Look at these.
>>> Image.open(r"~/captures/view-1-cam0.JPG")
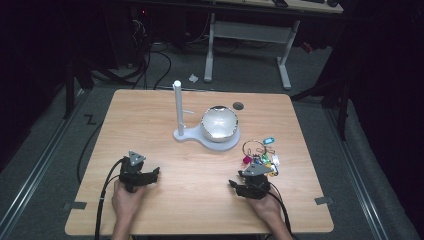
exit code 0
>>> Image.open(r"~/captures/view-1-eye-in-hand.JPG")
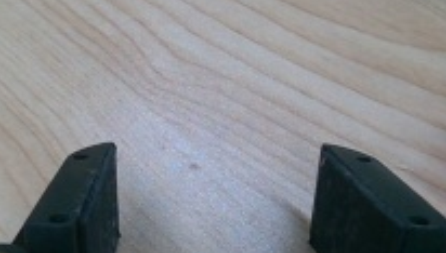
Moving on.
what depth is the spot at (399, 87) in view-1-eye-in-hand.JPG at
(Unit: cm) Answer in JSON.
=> {"value_cm": 13.7}
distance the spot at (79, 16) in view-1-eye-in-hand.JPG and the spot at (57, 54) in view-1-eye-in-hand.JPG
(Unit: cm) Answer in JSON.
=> {"value_cm": 1.7}
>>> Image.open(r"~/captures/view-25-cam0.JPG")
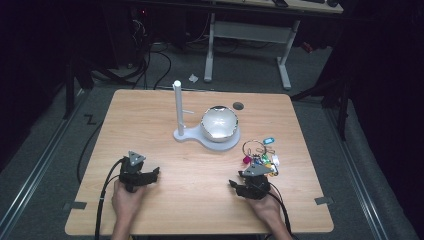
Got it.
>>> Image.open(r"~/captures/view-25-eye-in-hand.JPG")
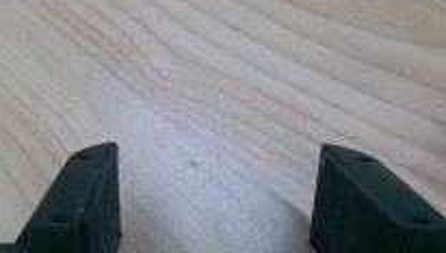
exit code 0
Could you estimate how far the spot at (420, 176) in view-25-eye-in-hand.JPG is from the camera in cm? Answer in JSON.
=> {"value_cm": 12.1}
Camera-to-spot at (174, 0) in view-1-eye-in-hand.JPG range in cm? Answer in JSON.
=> {"value_cm": 15.1}
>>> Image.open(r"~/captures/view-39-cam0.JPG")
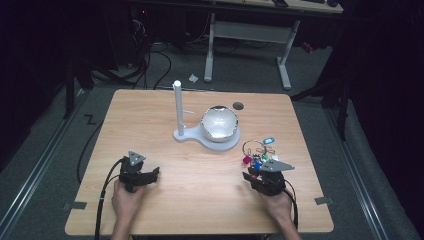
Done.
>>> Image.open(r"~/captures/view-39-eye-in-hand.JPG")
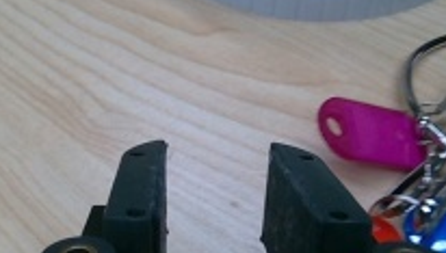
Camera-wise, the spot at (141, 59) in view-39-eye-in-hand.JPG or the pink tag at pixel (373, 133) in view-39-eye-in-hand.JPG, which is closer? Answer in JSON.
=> {"value": "pink tag at pixel (373, 133) in view-39-eye-in-hand.JPG"}
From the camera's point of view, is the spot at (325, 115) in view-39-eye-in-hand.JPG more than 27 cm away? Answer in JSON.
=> {"value": false}
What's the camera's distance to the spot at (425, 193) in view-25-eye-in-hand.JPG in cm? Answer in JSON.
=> {"value_cm": 11.9}
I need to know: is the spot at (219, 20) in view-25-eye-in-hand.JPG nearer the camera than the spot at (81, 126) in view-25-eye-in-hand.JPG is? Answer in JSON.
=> {"value": false}
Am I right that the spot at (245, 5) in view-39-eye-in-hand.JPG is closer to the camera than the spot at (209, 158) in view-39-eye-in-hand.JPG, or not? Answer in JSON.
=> {"value": false}
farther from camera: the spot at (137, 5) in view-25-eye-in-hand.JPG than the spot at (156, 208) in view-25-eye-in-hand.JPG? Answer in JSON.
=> {"value": true}
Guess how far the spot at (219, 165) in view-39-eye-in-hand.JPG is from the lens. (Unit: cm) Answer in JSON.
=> {"value_cm": 16.4}
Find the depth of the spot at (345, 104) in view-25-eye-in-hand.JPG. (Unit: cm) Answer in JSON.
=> {"value_cm": 13.2}
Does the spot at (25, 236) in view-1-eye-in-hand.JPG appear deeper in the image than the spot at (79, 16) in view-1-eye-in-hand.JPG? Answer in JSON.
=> {"value": false}
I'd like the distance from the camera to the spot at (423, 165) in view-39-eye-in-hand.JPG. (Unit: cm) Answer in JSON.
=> {"value_cm": 15.9}
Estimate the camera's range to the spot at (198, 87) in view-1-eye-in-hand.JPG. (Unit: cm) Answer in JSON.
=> {"value_cm": 13.2}
